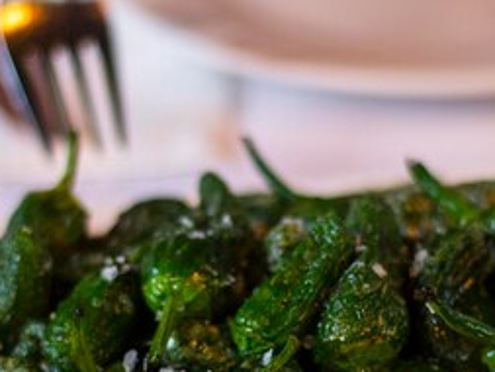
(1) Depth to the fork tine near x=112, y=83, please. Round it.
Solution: 24 inches.
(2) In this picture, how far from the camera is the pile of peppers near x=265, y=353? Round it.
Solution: 19 inches.
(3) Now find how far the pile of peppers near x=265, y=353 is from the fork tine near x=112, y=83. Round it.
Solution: 6 inches.
